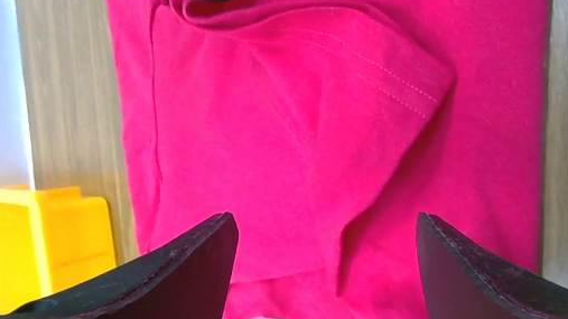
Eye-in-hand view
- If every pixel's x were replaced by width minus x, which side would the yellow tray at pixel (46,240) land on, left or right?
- Right.
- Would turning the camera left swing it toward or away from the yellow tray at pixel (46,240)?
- Toward.
